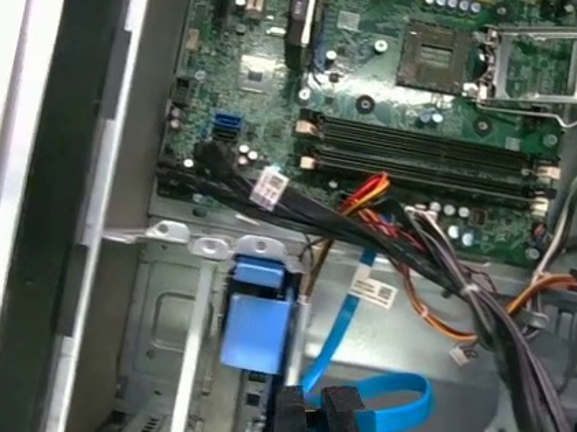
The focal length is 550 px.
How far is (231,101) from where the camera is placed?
0.343 metres

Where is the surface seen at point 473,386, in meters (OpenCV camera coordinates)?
(0.121, 0.111, 0.357)

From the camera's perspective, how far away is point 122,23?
0.187 m

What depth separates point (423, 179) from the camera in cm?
32.9

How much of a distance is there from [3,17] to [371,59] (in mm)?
249

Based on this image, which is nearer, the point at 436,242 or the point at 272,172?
the point at 272,172

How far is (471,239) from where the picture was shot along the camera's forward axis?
1.113 feet

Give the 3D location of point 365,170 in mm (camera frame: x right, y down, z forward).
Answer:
(47, -28, 329)

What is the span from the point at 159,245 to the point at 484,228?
0.208 m

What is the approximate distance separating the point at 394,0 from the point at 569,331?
223mm

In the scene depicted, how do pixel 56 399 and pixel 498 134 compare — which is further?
pixel 498 134

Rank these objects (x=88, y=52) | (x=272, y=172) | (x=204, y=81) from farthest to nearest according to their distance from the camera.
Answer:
(x=204, y=81) > (x=272, y=172) > (x=88, y=52)

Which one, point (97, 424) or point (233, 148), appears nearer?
point (97, 424)

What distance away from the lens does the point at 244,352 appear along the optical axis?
19.9cm

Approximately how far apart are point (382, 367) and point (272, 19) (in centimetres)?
23.5

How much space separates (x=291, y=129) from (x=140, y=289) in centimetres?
14.3

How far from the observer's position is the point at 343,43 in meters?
0.345

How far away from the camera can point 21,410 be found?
18.0cm

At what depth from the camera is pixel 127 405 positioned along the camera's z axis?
34.9cm

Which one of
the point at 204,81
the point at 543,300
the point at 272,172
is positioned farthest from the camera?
the point at 204,81

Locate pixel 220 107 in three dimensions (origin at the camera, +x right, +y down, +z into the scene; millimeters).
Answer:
(-43, -69, 342)

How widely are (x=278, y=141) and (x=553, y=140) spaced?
17.4 cm

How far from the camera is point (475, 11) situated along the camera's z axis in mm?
341
